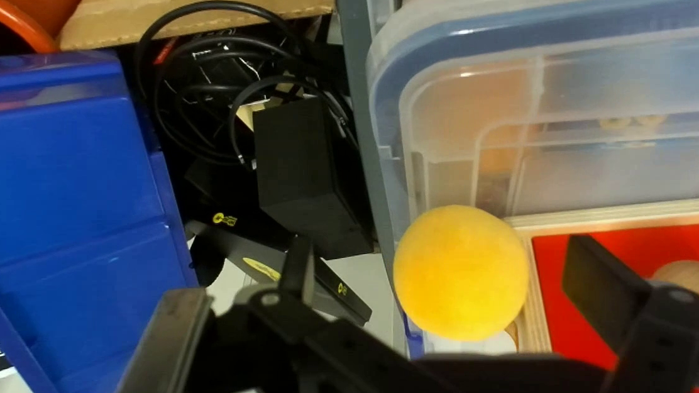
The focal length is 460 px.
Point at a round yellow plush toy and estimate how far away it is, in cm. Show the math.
Position in the image: (461, 272)
Edge pixels: (392, 277), (529, 280)
Span in pixels = sqrt((529 - 392)^2 + (280 - 277)^2) = 137 px
Real span: about 6.3 cm
Depth = focal length * real span / span in pixels = 460 * 6.3 / 137 = 21.2 cm
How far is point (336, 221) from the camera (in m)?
0.38
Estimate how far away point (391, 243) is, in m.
0.30
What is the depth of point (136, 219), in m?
0.33
